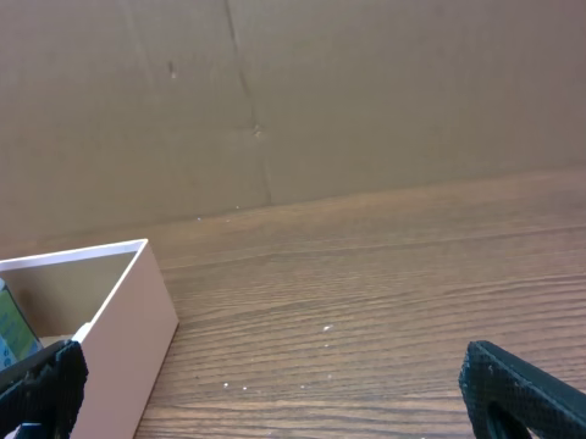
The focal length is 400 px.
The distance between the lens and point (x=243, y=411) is 304 mm.
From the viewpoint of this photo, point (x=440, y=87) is 537 mm away.
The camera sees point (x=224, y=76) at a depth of 546 mm.
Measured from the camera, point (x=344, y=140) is 581 mm away.
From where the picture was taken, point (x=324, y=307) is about 400 mm away.
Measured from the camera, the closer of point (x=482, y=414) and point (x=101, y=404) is point (x=482, y=414).
